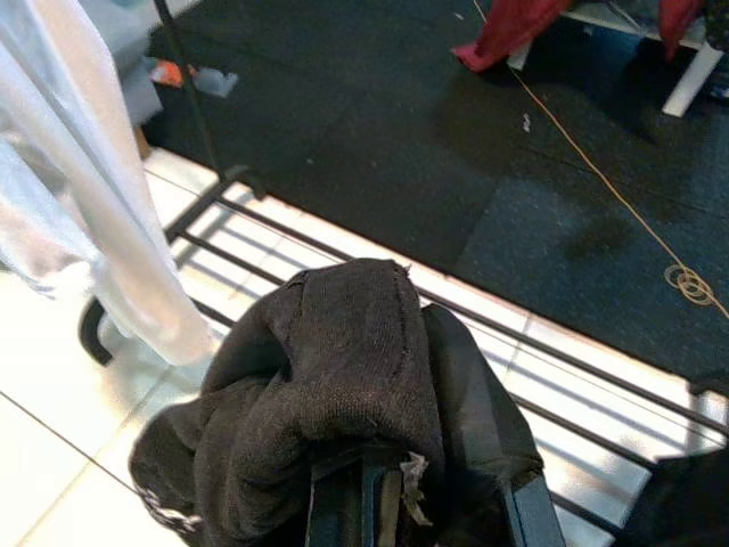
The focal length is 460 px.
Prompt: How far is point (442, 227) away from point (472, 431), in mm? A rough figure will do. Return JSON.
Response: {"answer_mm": 940}

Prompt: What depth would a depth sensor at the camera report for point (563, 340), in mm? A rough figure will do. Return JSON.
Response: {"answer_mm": 849}

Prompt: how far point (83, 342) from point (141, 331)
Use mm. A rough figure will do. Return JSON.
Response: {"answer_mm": 315}

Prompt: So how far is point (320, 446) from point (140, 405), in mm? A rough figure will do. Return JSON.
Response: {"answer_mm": 824}

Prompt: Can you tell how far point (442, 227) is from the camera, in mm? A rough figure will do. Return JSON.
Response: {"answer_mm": 991}

